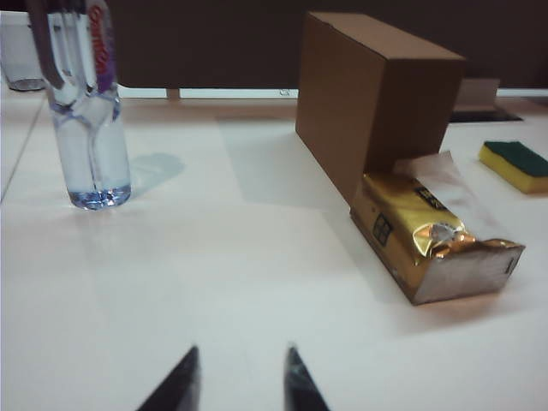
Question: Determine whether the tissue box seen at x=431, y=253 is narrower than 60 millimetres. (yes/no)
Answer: No

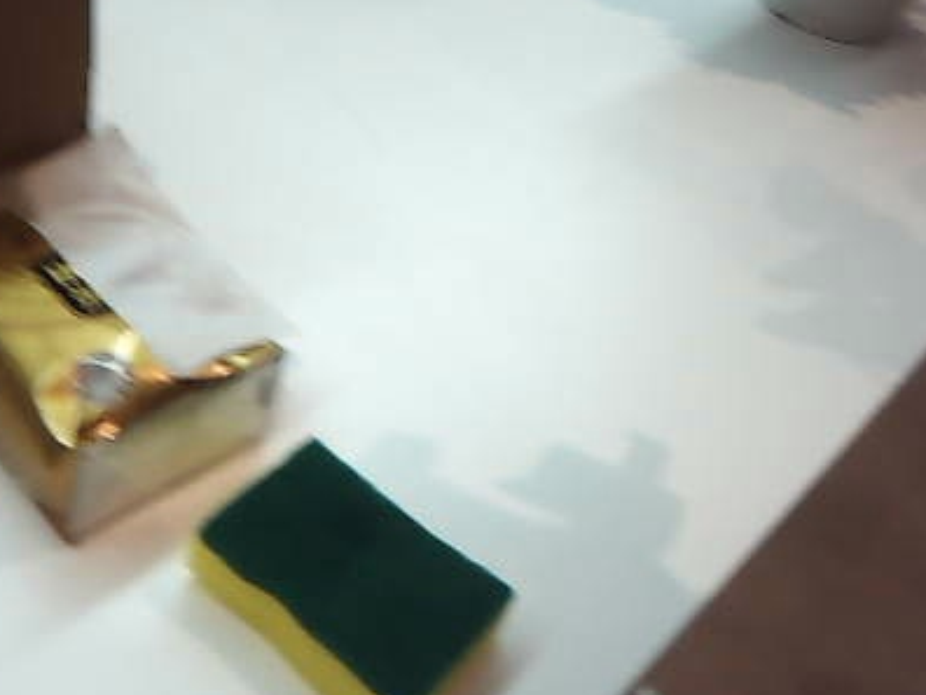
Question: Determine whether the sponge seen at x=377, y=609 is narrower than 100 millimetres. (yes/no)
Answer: Yes

